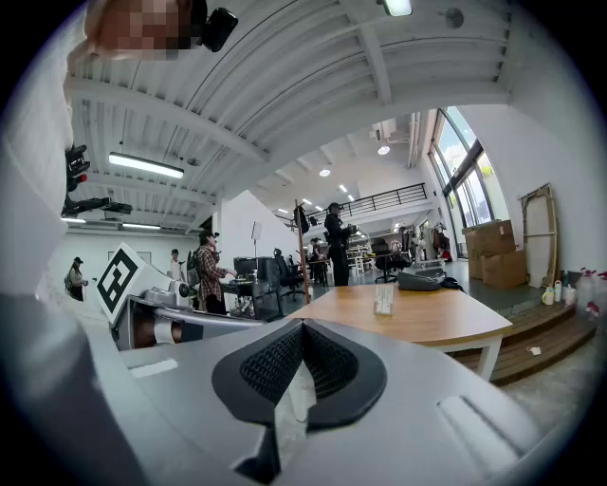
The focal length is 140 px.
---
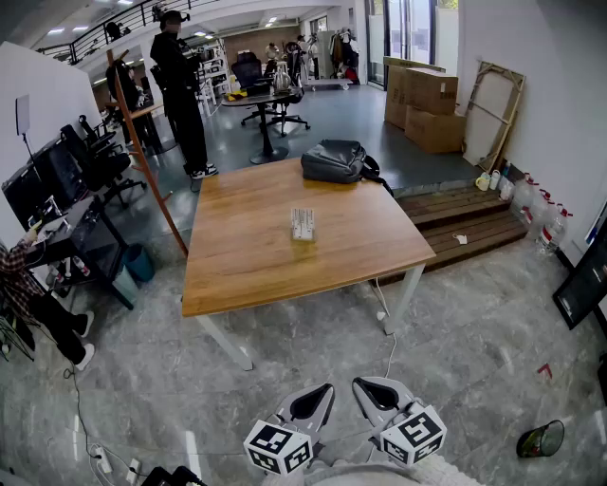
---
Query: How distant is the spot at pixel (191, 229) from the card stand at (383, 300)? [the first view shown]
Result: Best guess: 535cm.
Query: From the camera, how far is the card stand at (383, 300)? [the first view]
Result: It's about 63cm away.
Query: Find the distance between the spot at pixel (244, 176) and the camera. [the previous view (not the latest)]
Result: Approximately 243cm.
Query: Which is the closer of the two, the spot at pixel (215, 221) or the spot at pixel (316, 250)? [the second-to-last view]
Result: Closer: the spot at pixel (215, 221)
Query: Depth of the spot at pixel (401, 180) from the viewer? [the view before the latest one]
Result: Estimated at 541cm.
